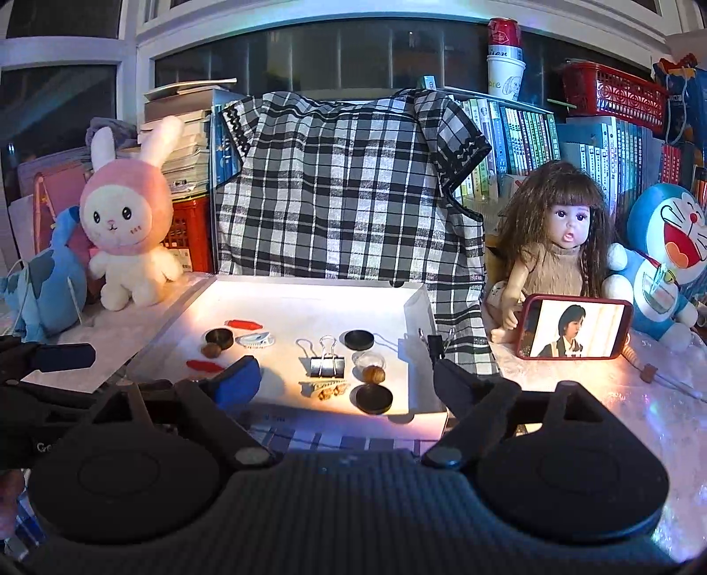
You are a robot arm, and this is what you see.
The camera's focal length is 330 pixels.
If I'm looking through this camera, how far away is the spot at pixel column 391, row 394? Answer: About 28.9 cm.
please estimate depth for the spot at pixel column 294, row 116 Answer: About 45.9 cm.
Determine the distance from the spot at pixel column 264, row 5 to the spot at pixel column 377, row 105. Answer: About 42.8 cm.
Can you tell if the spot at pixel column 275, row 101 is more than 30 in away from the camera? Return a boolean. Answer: False
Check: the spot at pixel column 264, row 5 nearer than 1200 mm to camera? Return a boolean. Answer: True
